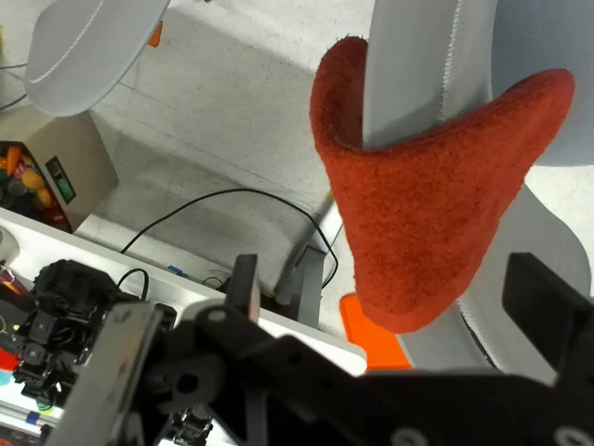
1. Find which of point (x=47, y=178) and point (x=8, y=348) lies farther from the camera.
point (x=47, y=178)
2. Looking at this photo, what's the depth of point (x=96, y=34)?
about 0.299 meters
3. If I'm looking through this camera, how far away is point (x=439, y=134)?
about 0.220 meters
